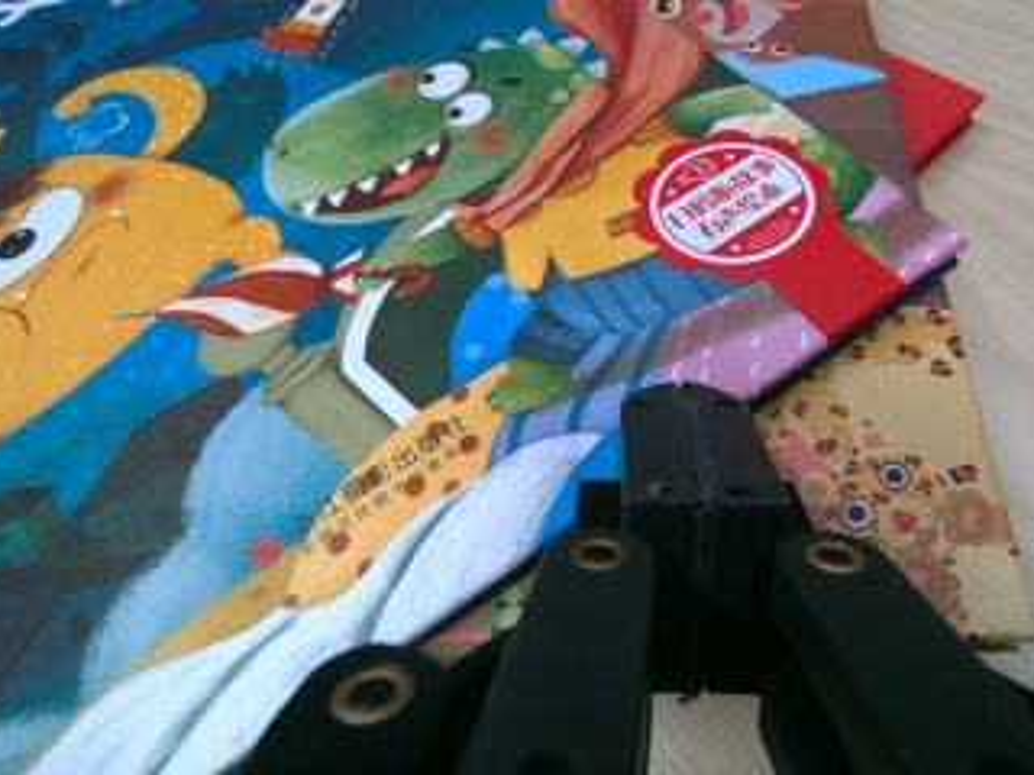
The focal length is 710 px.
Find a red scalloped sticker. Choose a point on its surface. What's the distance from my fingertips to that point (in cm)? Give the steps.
Where the fingertips would meet: at (661, 428), depth ≈ 11.2 cm
Red scalloped sticker: at (735, 214), depth ≈ 12.1 cm
Ahead = object depth − fingertip depth = 12.1 − 11.2 = 0.9 cm
Right of the fingertips ≈ 1.3 cm
Down from the fingertips ≈ -3.6 cm
Distance = √(ahead² + right² + down²) = √(0.9² + 1.3² + (-3.6)²) = 3.9 cm
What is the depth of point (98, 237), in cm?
14.9
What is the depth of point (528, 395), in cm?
10.1
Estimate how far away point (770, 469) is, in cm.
7.5
